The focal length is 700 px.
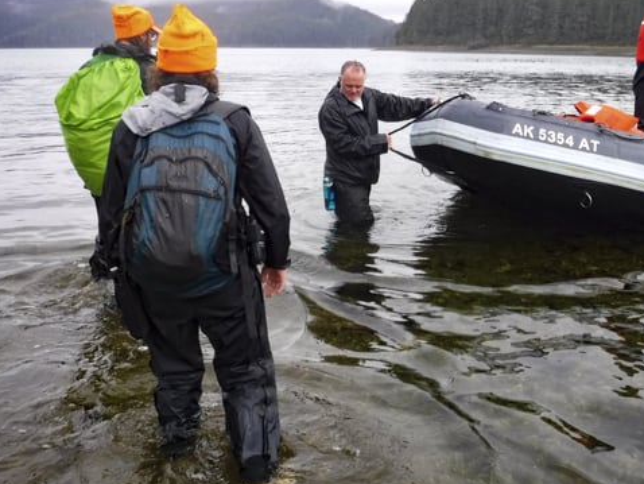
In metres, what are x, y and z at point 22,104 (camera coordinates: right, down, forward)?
(-10.60, -4.87, 25.09)

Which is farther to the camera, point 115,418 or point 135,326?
point 115,418

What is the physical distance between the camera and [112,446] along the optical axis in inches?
148

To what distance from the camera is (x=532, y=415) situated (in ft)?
13.4

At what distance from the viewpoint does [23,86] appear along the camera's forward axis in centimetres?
3497

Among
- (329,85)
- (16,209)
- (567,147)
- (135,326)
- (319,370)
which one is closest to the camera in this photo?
(135,326)

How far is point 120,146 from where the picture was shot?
3001mm

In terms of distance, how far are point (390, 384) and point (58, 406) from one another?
1998mm

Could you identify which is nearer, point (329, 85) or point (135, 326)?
point (135, 326)

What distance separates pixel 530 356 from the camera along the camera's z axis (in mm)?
4897

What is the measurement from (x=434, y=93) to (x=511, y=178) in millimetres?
20944

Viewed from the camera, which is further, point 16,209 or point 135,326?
point 16,209

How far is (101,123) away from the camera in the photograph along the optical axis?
4.79 m

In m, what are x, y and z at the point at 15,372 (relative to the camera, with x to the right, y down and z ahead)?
(-1.98, 0.84, 4.64)

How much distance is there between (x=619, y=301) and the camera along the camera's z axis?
5.95 metres

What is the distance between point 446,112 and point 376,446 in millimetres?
4848

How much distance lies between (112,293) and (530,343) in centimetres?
339

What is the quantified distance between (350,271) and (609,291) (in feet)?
7.79

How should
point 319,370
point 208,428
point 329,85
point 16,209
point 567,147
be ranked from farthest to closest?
point 329,85
point 16,209
point 567,147
point 319,370
point 208,428

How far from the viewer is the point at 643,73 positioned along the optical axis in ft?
27.6

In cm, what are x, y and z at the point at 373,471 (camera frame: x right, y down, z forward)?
(26, 114, 354)

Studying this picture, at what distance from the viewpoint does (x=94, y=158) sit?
16.2ft

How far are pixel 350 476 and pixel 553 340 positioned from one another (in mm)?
2336
